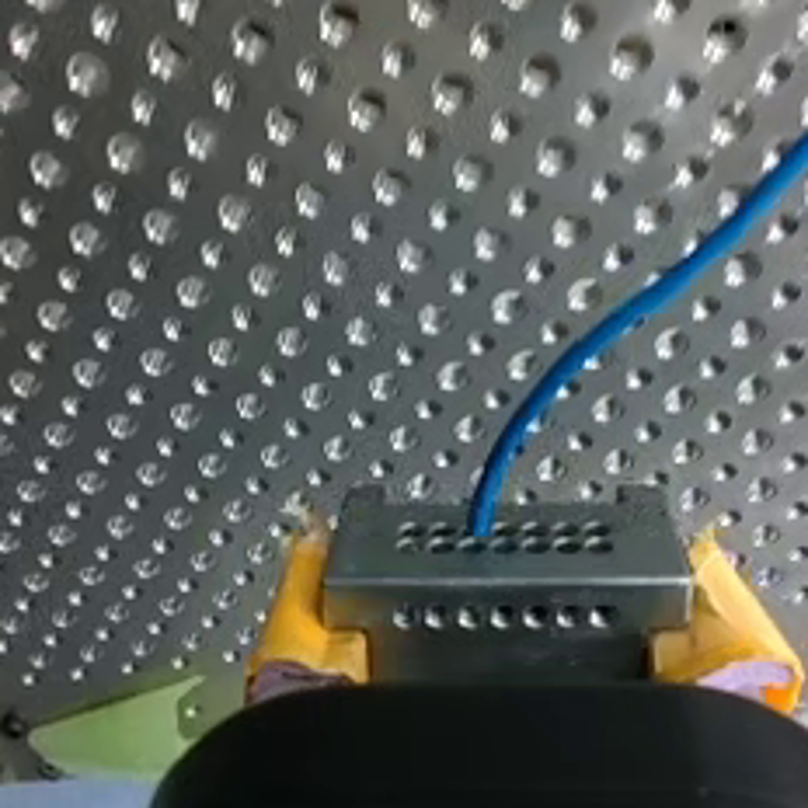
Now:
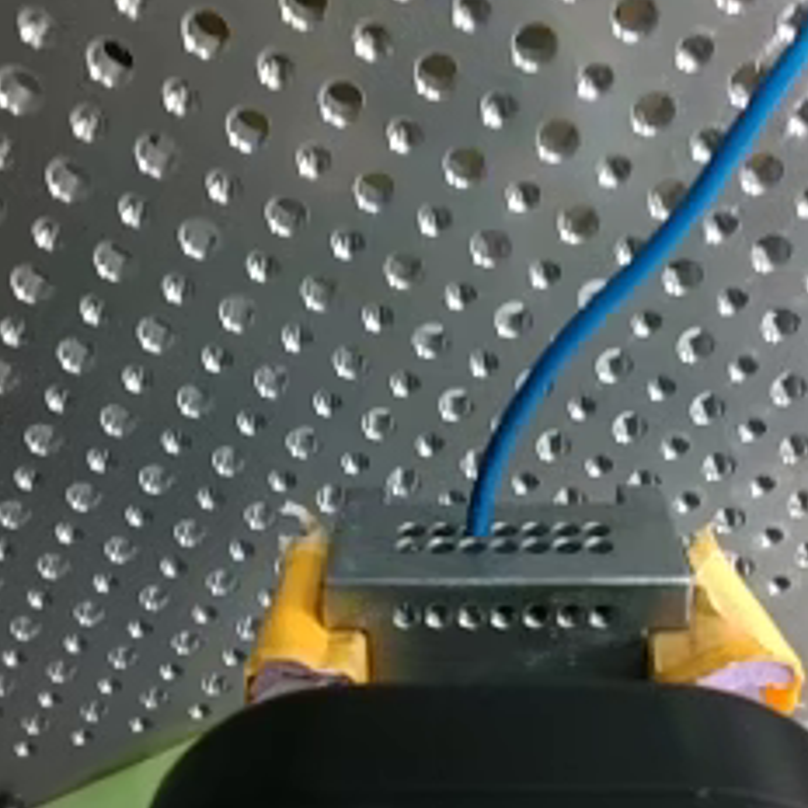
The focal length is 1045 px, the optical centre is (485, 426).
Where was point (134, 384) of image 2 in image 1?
[136, 398]
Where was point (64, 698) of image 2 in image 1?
[66, 640]
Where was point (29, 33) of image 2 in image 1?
[63, 126]
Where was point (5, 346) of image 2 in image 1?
[31, 360]
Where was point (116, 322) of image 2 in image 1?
[124, 349]
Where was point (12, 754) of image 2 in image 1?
[19, 682]
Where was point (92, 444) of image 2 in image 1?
[99, 442]
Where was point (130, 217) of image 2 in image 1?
[139, 270]
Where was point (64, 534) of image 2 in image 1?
[73, 510]
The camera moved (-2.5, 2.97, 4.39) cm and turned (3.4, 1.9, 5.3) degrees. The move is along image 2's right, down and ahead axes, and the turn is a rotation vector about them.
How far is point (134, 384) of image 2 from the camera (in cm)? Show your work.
In image 1: (136, 398)
Lens distortion: small
Without the rotation = (136, 398) rotated by (-3.4, -1.9, -5.3) degrees = (98, 494)
Disparity in y = 494 − 384 = 110 px
Pixels from centre = 494 − 426 = 68 px
Depth = (focal length × move down − pixels from centre × move ahead) / disparity = (1045 × 2.97 − 68 × 4.39) / 110 = (3103.65 − 298.52) / 110 = 2805.13 / 110 = 25.5 cm
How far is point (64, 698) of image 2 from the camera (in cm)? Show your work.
In image 1: (66, 640)
Lens distortion: small
Without the rotation = (66, 640) rotated by (-3.4, -1.9, -5.3) degrees = (44, 750)
Disparity in y = 750 − 698 = 52 px
Pixels from centre = 750 − 426 = 324 px
Depth = (focal length × move down − pixels from centre × move ahead) / disparity = (1045 × 2.97 − 324 × 4.39) / 52 = (3103.65 − 1422.36) / 52 = 1681.29 / 52 = 32.3 cm
